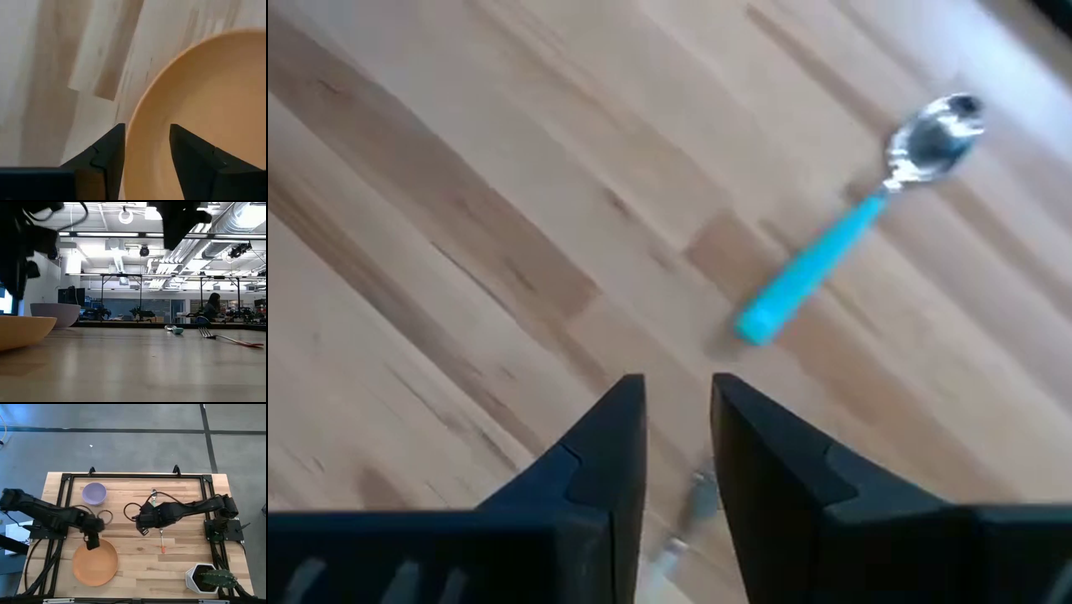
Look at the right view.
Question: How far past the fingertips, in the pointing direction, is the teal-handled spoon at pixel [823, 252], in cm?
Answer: 20.3 cm

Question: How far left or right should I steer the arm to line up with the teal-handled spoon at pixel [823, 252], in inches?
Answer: Right by 3.8 in

